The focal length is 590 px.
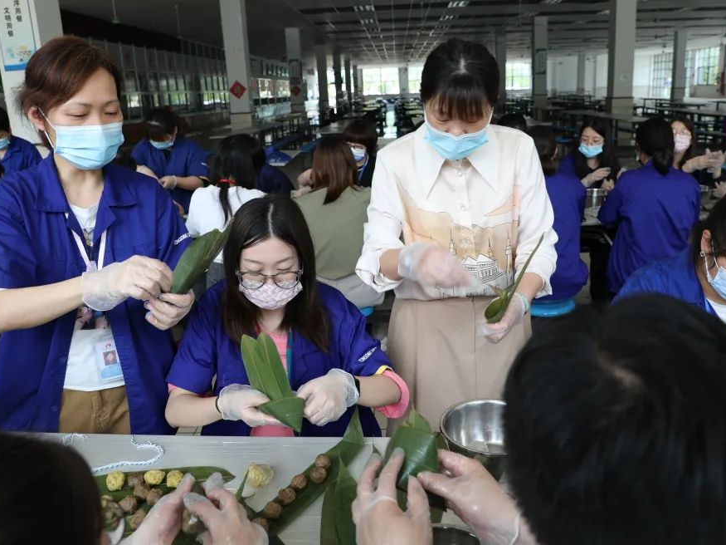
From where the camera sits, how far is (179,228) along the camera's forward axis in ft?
5.08

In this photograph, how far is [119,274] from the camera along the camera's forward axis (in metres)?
1.21

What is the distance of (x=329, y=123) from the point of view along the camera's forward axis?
608 inches

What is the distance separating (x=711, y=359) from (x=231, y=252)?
4.01 feet

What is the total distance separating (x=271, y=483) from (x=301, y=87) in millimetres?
14129

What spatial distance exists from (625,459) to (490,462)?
1.82ft

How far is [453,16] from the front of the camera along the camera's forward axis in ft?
49.8

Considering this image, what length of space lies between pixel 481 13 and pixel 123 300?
15510mm

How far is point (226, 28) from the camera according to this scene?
382 inches

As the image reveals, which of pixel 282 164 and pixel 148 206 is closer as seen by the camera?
pixel 148 206

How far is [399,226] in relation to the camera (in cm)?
158

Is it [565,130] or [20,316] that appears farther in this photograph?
[565,130]

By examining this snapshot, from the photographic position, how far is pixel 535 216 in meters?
1.55

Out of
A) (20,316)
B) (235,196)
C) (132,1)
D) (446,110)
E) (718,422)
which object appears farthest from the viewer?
(132,1)

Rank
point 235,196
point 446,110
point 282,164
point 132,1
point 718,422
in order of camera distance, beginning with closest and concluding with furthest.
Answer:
point 718,422 < point 446,110 < point 235,196 < point 282,164 < point 132,1

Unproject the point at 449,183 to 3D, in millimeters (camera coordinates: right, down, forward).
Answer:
(229, -237, 1557)

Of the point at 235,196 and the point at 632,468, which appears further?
the point at 235,196

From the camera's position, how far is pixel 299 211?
158 centimetres

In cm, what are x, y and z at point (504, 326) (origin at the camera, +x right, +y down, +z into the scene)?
(33, 13, 138)

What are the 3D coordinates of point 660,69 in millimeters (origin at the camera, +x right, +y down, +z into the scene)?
(16195, -11063, 31547)

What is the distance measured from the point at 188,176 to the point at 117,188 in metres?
2.83

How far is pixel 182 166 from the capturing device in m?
4.19

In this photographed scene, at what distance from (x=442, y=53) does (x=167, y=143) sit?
10.7 feet
